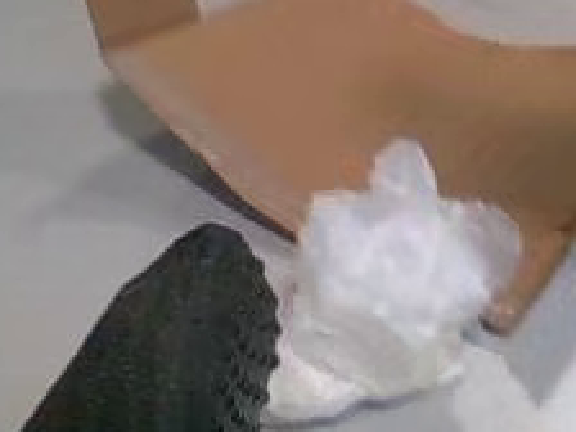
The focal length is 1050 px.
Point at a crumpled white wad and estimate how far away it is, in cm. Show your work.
Pixel: (387, 281)
Edge pixels: (330, 420), (435, 180)
Span in the image = √((435 − 330)² + (420 − 180)²) = 262 px
Real span ≈ 6.6 cm
Depth = focal length × real span / span in the image = 1050 × 6.6 / 262 = 26.5 cm
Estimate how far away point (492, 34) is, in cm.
39.9
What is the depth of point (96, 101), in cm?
38.8
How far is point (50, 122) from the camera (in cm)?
38.0
